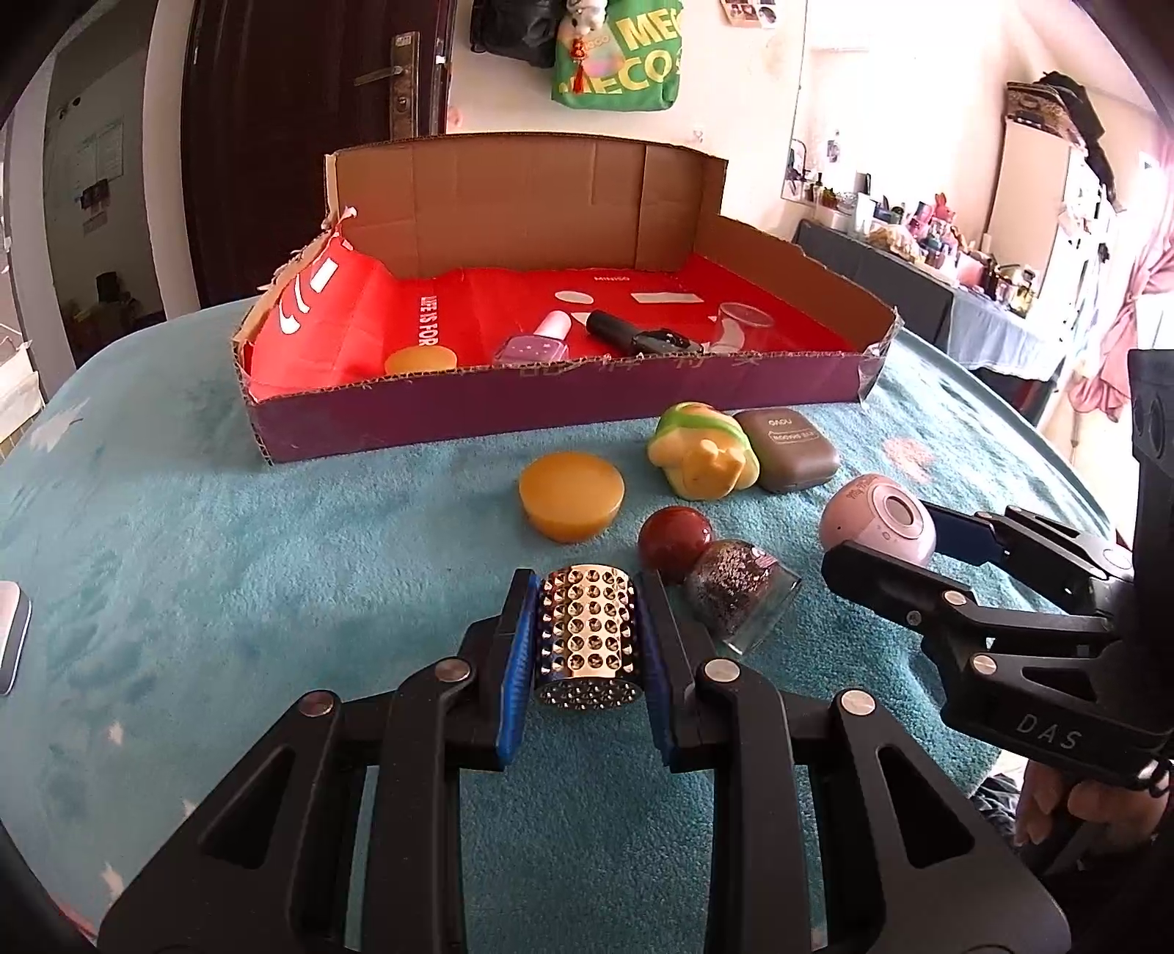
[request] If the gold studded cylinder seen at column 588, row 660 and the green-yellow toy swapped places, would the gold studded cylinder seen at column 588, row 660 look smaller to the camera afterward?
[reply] yes
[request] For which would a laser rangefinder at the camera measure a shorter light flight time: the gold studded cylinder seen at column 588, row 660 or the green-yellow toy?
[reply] the gold studded cylinder
